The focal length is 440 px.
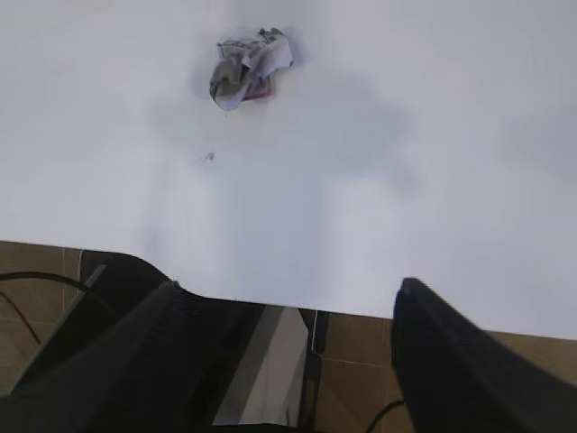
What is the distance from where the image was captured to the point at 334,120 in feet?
0.941

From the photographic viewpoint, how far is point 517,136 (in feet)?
0.903

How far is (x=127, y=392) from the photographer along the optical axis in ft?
0.263

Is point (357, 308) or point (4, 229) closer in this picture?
point (357, 308)

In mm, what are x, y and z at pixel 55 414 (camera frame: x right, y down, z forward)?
(-33, 30, 63)

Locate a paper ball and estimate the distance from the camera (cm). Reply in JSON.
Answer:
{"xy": [248, 68], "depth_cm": 26.2}

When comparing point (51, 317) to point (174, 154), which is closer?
point (174, 154)

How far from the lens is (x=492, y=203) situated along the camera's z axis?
28.0 cm

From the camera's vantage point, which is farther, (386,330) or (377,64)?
(386,330)

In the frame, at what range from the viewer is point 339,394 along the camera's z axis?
1073 millimetres

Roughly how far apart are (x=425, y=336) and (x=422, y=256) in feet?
0.660

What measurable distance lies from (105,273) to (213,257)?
65.7 centimetres

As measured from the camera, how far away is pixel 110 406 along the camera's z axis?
72 millimetres

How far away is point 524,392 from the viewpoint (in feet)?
0.225

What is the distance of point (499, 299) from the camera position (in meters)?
0.285

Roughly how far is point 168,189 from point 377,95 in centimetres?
15.3

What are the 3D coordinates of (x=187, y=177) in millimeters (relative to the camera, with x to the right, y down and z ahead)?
(-70, -15, 302)

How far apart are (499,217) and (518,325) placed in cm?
7.0
